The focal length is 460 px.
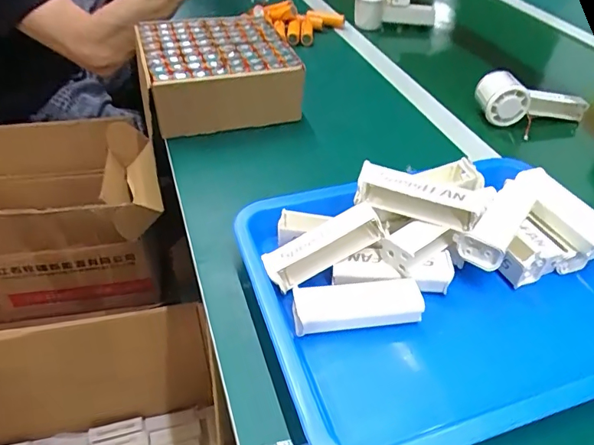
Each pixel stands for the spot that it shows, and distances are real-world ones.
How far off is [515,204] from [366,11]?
0.670 m

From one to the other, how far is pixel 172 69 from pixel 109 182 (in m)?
0.302

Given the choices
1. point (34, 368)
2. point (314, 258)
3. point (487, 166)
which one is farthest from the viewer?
point (34, 368)

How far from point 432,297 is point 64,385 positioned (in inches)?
31.71

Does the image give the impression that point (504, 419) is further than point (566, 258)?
No

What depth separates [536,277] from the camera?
40.7 centimetres

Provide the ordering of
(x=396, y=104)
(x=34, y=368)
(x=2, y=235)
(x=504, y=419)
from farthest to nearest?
(x=34, y=368)
(x=2, y=235)
(x=396, y=104)
(x=504, y=419)

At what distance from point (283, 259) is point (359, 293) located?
0.226ft

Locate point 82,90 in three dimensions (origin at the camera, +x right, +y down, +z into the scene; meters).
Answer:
(-0.499, -0.306, 1.096)

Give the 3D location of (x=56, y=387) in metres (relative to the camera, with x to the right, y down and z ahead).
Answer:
(-0.470, 0.322, 0.896)

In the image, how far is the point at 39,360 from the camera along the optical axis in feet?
2.784

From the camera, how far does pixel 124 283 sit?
833 millimetres

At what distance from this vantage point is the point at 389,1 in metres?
0.972

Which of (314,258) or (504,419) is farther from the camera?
(314,258)

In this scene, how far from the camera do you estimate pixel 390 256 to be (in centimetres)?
37.7

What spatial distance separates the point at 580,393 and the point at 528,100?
45.9 cm

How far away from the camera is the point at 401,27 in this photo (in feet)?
3.378

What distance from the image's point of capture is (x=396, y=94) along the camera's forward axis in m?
0.663

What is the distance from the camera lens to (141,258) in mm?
797

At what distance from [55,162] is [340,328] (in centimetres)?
78.7

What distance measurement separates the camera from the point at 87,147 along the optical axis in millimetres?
881

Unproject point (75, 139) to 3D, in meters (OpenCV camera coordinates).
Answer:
(-0.411, -0.153, 0.872)

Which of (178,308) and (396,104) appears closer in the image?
(396,104)
